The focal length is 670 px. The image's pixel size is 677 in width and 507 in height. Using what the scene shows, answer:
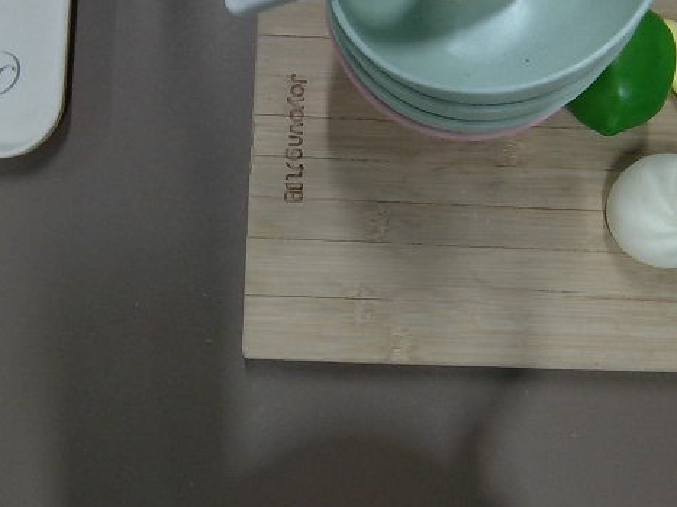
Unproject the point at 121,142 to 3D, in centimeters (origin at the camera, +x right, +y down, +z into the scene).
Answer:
(-12.1, -6.2, 36.9)

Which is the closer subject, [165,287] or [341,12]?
[341,12]

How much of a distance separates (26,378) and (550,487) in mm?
286

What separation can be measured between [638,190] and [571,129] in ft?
0.166

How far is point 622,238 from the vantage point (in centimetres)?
34.7

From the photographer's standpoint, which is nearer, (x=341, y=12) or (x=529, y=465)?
(x=341, y=12)

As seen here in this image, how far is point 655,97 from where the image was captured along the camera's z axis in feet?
1.066

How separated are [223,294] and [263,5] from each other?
16.7cm

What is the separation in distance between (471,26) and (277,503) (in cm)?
26.3

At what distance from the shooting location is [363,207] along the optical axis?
360mm

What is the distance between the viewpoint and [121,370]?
1.192 feet

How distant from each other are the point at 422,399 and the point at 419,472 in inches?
1.52

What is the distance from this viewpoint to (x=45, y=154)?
0.367 metres

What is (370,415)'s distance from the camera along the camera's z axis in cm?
36.6

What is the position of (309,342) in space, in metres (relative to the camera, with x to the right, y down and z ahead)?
(-0.015, 0.047, 0.356)

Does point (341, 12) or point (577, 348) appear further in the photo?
point (577, 348)

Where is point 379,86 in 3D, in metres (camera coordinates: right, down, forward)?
(0.017, -0.071, 0.280)

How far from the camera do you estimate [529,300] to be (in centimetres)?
36.1

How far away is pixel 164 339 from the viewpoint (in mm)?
365

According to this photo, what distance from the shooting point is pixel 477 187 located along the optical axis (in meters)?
0.362

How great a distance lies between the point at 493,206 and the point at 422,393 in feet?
0.355
